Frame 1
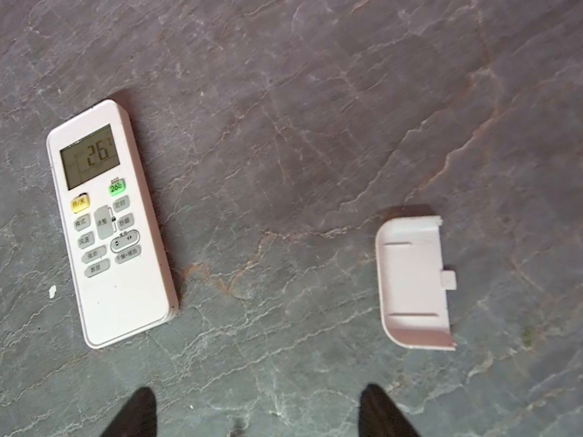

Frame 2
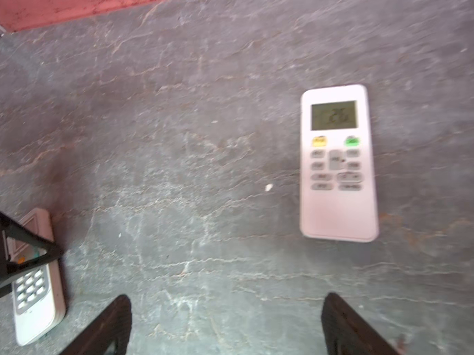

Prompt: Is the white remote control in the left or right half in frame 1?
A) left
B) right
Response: A)

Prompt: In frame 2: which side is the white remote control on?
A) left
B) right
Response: B)

